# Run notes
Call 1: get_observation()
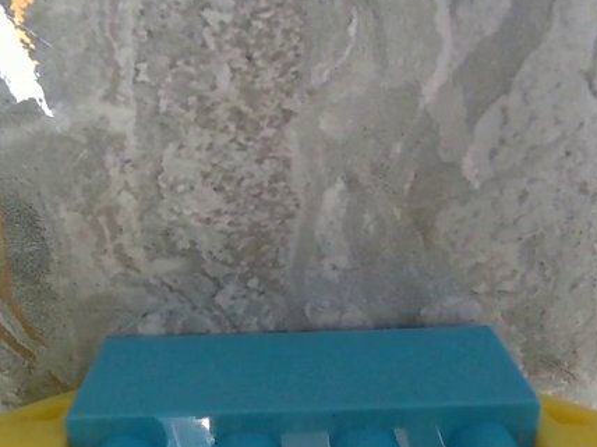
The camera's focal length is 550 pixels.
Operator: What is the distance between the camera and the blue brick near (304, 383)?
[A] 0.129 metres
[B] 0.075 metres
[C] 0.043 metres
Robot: [B]
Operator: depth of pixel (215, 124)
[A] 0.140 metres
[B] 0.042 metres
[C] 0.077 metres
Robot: [C]
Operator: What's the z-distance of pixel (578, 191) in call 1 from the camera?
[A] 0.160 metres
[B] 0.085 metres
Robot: [B]
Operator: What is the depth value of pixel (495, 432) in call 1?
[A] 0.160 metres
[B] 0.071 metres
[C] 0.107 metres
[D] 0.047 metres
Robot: [B]
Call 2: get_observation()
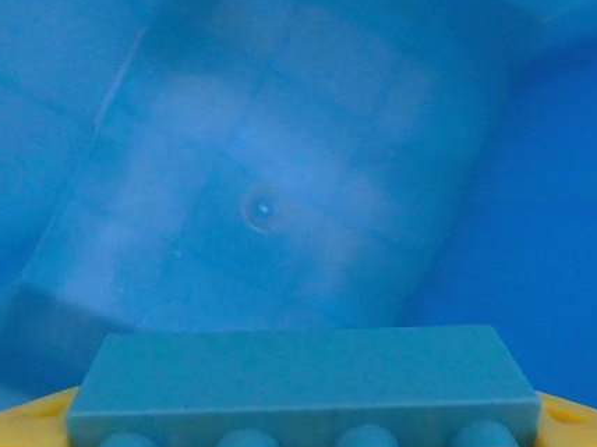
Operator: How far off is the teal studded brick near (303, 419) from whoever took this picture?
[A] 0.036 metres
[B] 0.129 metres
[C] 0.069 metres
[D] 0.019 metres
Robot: [C]
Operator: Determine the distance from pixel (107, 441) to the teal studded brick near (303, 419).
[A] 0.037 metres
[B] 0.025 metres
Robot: [B]
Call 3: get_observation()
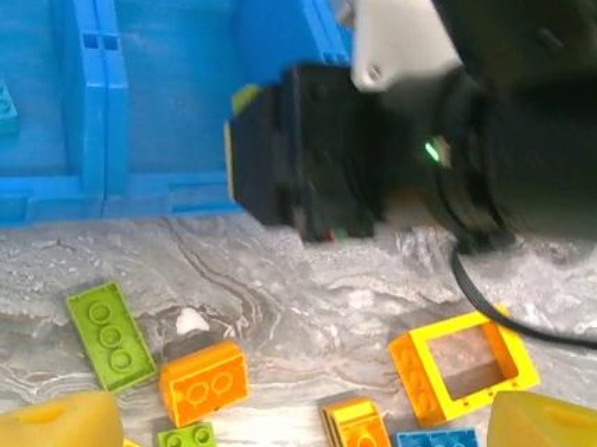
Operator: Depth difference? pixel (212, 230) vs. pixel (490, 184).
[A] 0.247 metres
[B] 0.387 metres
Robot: [A]
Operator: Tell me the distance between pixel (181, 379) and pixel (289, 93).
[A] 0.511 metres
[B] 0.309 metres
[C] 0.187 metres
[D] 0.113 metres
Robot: [C]
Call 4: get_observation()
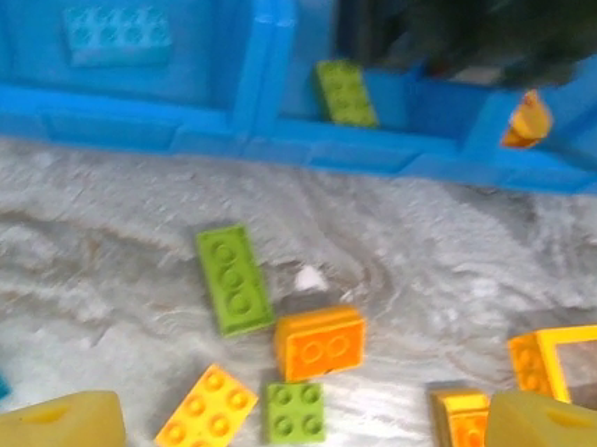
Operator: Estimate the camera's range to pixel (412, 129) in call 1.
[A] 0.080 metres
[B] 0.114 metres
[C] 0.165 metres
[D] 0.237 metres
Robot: [A]
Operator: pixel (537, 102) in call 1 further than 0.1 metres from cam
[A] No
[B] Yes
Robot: [A]
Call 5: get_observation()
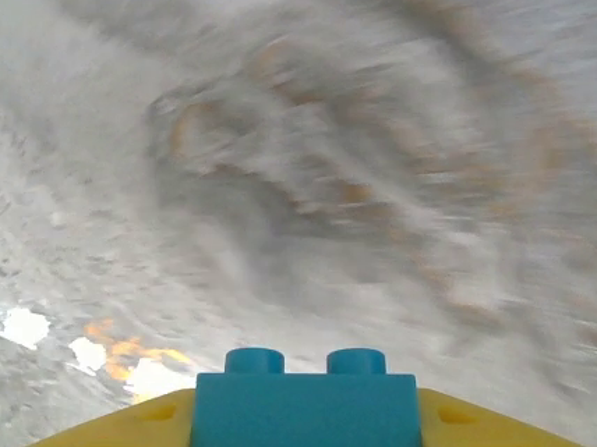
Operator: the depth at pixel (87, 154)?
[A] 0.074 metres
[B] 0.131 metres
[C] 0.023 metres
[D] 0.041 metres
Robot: [B]
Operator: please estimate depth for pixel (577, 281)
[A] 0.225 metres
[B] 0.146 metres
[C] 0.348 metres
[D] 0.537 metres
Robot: [B]
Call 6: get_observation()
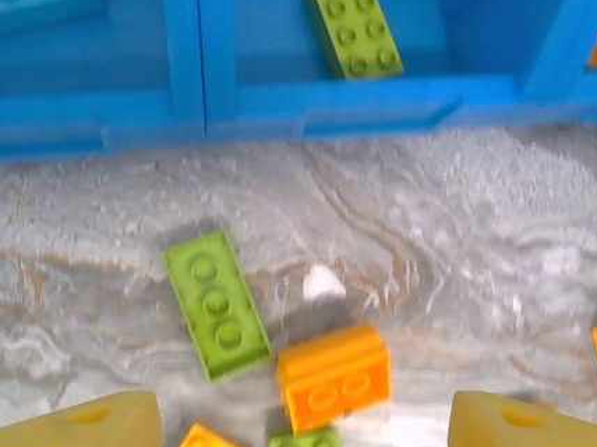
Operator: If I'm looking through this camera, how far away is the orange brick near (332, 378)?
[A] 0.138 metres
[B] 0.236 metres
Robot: [B]
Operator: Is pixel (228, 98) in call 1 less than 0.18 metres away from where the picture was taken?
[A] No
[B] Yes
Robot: [B]
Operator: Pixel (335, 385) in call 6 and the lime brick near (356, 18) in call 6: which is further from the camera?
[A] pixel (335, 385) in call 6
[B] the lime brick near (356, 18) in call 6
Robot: [B]
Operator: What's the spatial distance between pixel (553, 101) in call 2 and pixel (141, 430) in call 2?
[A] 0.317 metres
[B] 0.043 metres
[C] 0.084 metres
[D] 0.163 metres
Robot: [D]
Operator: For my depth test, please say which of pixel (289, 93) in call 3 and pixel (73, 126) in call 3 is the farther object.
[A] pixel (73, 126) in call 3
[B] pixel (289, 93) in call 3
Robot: [A]
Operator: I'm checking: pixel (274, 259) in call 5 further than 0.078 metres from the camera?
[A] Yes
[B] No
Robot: [A]
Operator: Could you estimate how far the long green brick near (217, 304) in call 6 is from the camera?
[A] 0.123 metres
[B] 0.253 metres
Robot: [B]
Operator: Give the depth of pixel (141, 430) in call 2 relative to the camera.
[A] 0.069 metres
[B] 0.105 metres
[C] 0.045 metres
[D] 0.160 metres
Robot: [A]
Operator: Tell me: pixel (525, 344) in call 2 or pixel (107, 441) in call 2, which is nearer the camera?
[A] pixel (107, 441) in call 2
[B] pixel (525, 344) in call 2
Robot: [A]
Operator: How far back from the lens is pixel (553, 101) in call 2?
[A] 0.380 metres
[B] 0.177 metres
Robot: [B]
